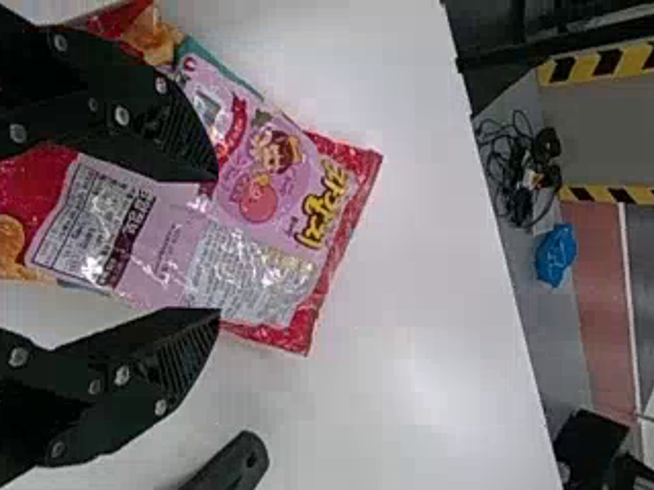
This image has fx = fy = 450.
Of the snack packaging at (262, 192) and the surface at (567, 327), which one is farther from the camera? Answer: The surface at (567, 327).
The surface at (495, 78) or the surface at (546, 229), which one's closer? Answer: The surface at (495, 78).
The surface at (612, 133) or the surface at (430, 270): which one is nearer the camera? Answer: The surface at (430, 270).
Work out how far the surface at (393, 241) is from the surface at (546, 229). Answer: 2009 millimetres.
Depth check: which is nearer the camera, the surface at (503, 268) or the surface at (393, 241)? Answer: The surface at (393, 241).
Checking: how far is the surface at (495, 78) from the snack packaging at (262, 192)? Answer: 1786 millimetres.
